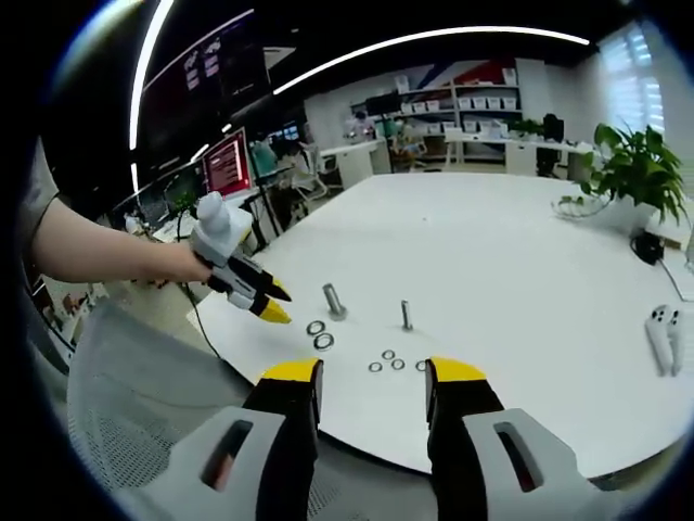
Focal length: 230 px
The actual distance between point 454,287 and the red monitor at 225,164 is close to 35.3in.
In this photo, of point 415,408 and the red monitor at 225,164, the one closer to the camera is point 415,408.
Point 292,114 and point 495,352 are 267.5in apart.
